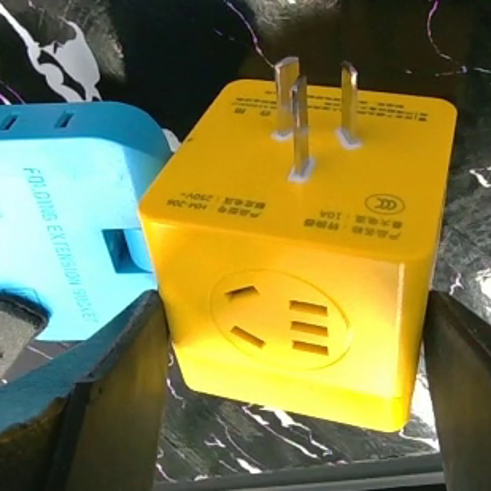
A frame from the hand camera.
Would a robot that believes the yellow cube socket is further right than the blue block at <32, 188> in this view be mistaken?
Answer:
no
Suppose the robot picks up the yellow cube socket, then the blue block at <32, 188>. Which way does its hand move between the picks, right or left?
Answer:
left
